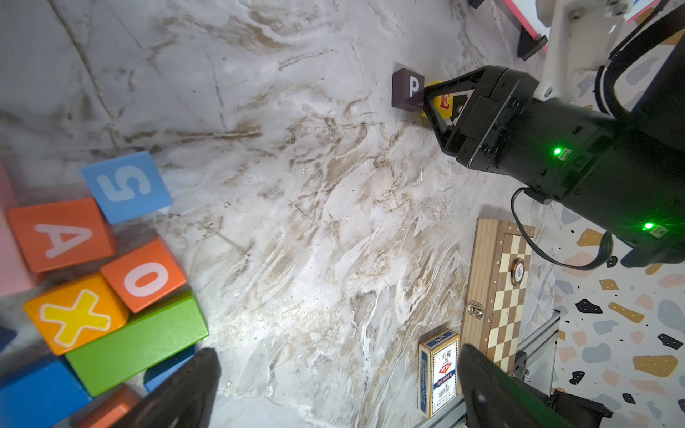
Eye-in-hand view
Operator: Are my fingertips within 0.06 m of the block at [60, 235]? Format: JSON
Robot: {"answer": false}
